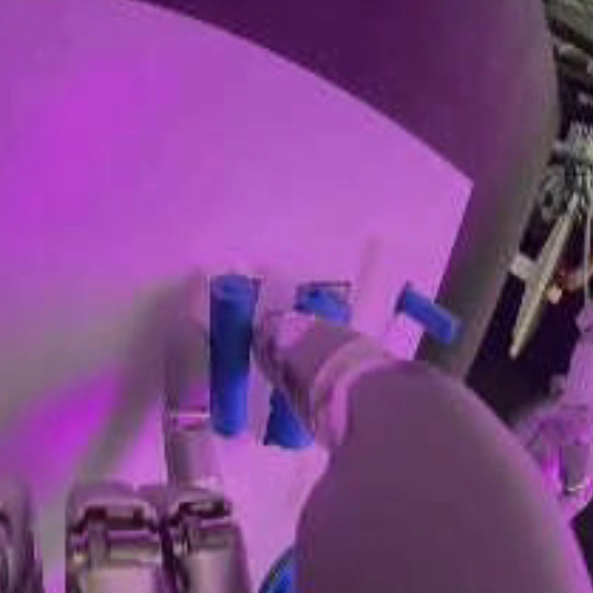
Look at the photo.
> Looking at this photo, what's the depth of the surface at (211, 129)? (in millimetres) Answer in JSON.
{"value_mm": 123}
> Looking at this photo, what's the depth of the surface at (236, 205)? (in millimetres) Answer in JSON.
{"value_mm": 141}
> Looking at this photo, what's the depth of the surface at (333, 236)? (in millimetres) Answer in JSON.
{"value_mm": 194}
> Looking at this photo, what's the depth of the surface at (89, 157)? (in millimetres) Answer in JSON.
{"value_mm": 95}
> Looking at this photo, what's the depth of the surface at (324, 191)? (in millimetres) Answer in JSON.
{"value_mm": 178}
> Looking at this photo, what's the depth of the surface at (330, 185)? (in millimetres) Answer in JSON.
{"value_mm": 180}
